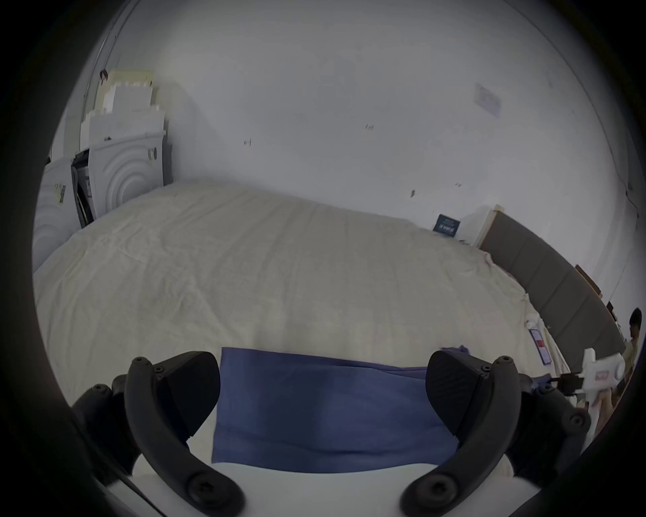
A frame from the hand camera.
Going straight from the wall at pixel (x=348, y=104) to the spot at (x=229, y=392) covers 115 cm.
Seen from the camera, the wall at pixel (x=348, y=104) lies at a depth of 75 cm.
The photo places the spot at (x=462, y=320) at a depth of 41 cm.
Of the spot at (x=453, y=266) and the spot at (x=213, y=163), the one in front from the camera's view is the spot at (x=453, y=266).
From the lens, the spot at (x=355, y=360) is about 29 cm away.
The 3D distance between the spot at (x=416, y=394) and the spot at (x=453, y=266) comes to 60 cm.
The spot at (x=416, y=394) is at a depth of 24 cm.
